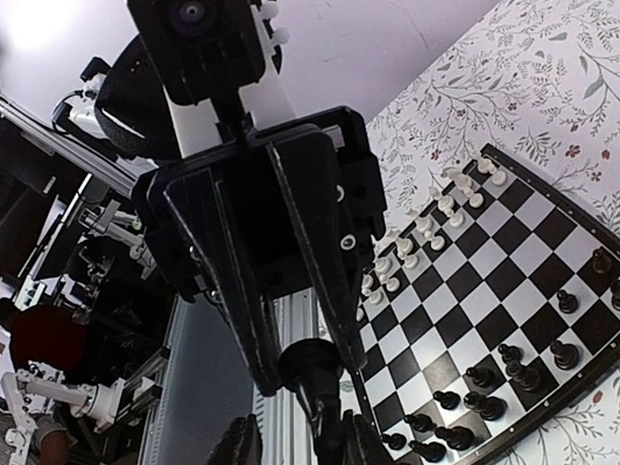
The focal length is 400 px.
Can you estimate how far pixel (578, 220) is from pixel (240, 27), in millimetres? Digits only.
310
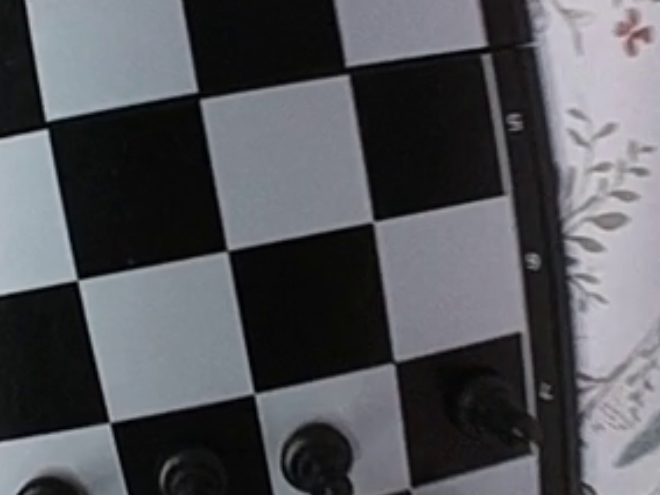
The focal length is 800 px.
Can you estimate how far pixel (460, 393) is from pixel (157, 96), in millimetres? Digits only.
93
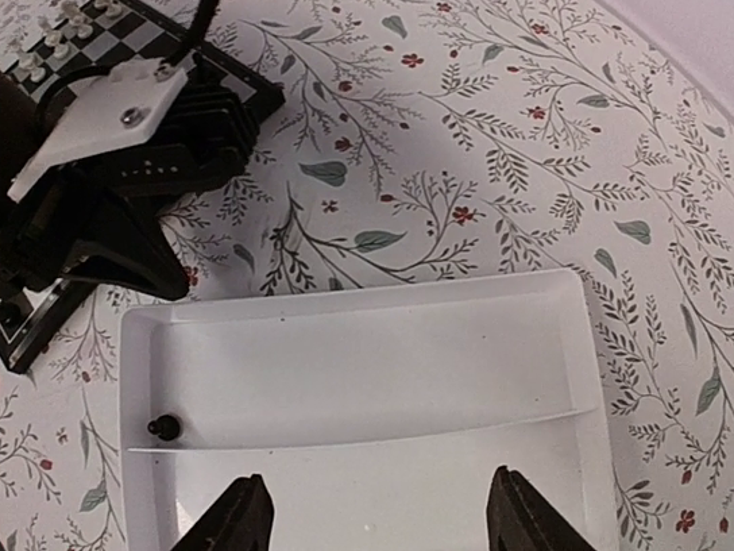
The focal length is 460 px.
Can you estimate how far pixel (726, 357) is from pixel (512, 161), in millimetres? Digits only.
219
